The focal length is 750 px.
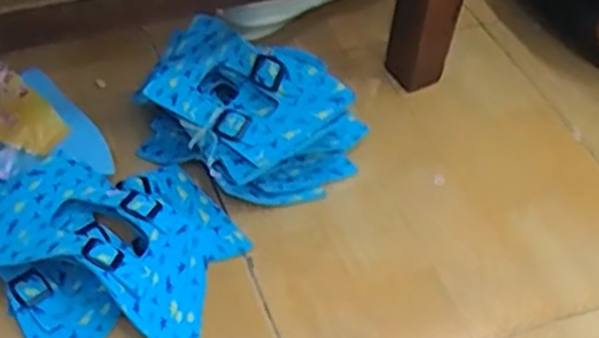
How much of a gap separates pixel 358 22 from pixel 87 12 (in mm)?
400

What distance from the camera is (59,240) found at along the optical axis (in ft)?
2.04

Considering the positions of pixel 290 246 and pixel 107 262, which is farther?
pixel 290 246

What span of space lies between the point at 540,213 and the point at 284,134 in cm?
27.5

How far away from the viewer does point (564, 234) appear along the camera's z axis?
0.76m

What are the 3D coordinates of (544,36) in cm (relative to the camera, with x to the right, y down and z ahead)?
(30.3, -16.3, 96.6)

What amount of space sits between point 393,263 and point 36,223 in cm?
32.7

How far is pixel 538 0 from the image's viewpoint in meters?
0.99

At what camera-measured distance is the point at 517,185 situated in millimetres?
792

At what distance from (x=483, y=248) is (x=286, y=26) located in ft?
1.20

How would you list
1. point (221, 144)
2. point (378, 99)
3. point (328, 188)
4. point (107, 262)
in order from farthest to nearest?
1. point (378, 99)
2. point (328, 188)
3. point (221, 144)
4. point (107, 262)

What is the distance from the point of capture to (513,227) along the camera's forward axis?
757 millimetres

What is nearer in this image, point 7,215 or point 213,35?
point 7,215

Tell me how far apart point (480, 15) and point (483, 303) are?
425 millimetres

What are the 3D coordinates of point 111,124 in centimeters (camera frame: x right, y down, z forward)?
(-21.4, -5.1, 84.9)

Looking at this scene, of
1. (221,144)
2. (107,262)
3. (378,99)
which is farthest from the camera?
(378,99)

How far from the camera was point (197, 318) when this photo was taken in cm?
64.5

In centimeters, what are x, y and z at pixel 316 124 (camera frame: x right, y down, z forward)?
(1.6, -4.1, 69.9)

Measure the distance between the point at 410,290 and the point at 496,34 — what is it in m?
0.41

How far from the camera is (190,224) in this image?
692mm

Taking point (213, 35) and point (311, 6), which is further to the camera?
point (311, 6)

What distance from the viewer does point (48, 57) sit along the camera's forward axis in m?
0.83

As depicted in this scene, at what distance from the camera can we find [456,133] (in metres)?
0.84
